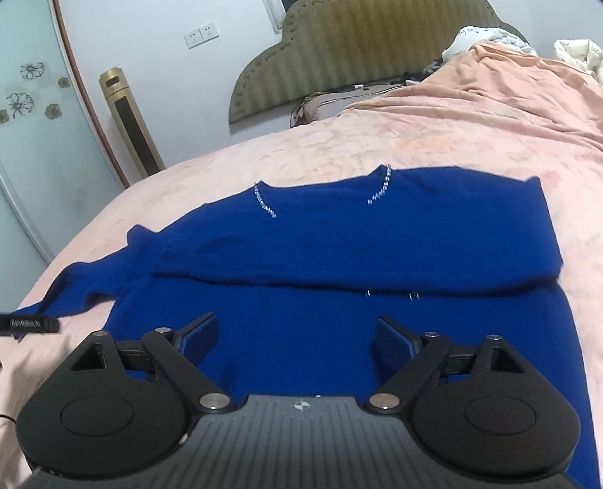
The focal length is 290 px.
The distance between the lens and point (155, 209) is 525 millimeters.
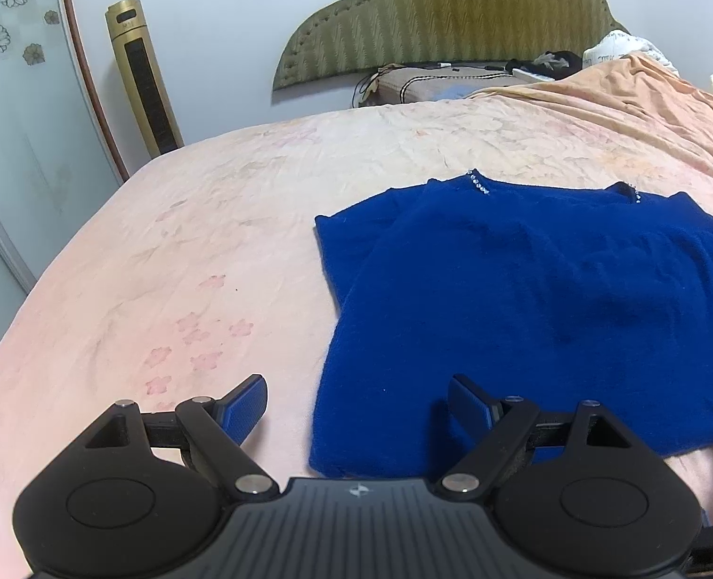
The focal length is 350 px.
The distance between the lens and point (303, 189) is 368 millimeters.
